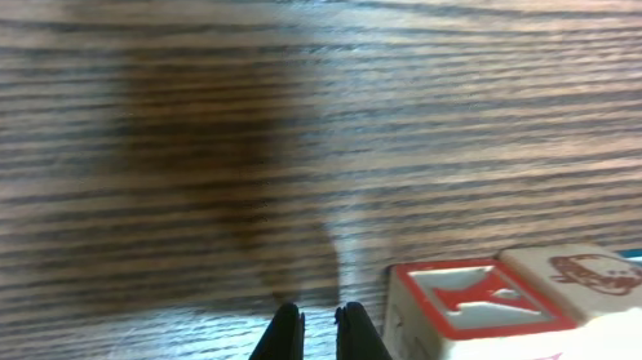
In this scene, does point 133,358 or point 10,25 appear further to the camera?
point 133,358

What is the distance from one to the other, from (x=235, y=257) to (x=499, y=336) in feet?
0.19

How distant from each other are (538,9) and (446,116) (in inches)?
1.22

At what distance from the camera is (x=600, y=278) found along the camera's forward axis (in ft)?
0.31

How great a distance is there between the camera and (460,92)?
0.313 ft

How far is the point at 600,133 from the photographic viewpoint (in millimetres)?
106

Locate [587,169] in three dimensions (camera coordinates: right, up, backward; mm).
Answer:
(69, 3, -108)

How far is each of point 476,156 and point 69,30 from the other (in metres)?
0.09

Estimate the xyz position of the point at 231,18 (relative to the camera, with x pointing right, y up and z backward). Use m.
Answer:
(-0.017, 0.032, -0.082)

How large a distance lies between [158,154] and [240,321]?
0.04 m

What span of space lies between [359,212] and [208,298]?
41 millimetres

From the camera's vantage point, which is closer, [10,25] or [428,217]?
[10,25]

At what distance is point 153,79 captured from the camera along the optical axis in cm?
8.2

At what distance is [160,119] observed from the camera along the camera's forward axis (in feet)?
0.28

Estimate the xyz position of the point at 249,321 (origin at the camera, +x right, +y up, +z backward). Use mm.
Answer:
(-17, -35, -102)

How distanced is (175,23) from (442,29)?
5.5 cm

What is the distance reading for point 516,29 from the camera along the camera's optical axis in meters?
0.09

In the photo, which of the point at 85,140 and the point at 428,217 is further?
the point at 428,217

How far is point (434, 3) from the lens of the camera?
0.09 meters

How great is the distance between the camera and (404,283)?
9.7 centimetres

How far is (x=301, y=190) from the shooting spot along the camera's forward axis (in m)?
0.10
